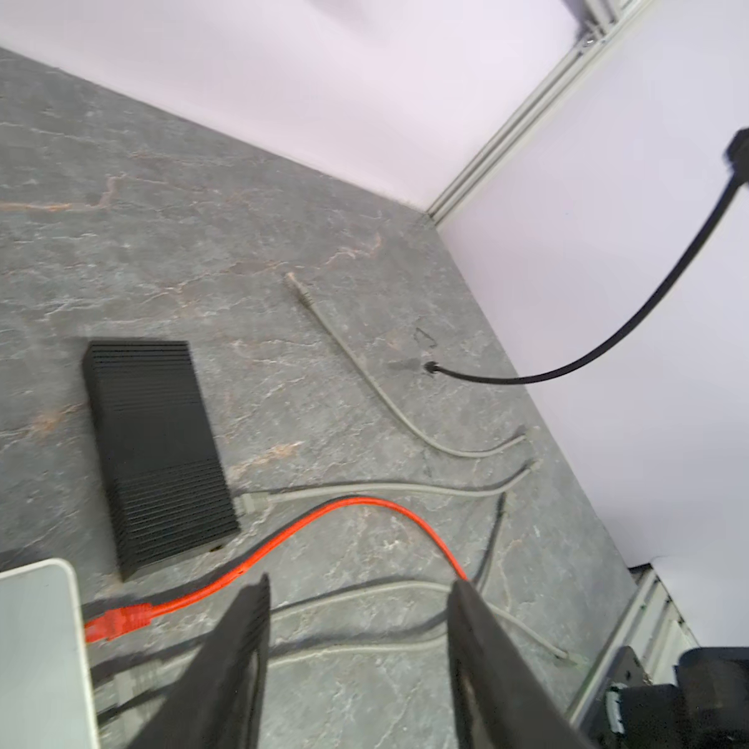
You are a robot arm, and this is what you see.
Q1. How far are the pincers' tips from the black ribbed plastic switch box at (162, 469)? Use a full sentence.
A1. Measured from the fingertips, the black ribbed plastic switch box at (162, 469) is 20.7 cm away.

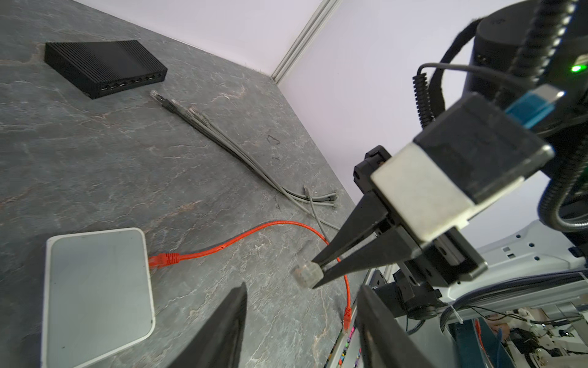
Q2. How far are the pincers' tips from the red plug at (162, 259)? Use a full sentence.
A2. Measured from the fingertips, the red plug at (162, 259) is 20.9 cm away.

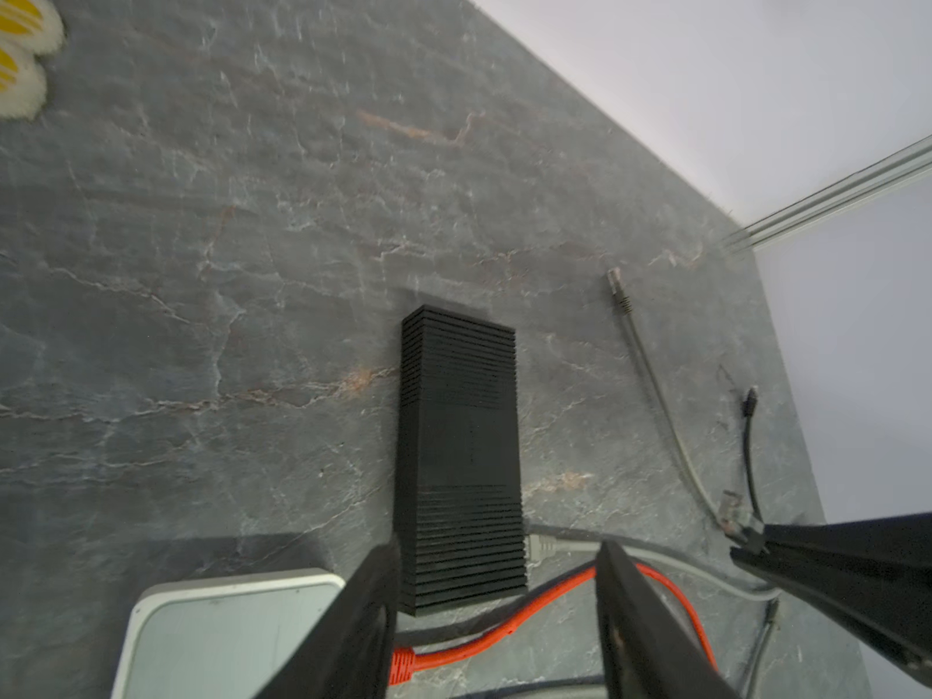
Q3. How far are the pincers' tips from the black ribbed plastic switch box at (457, 486)? Use a full sentence.
A3. Measured from the fingertips, the black ribbed plastic switch box at (457, 486) is 10.9 cm away.

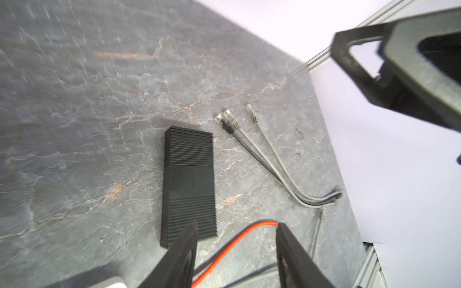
Q4. How far are the pincers' tips from the black ribbed box at (188, 202)? Use a full sentence.
A4. Measured from the fingertips, the black ribbed box at (188, 202) is 12.7 cm away.

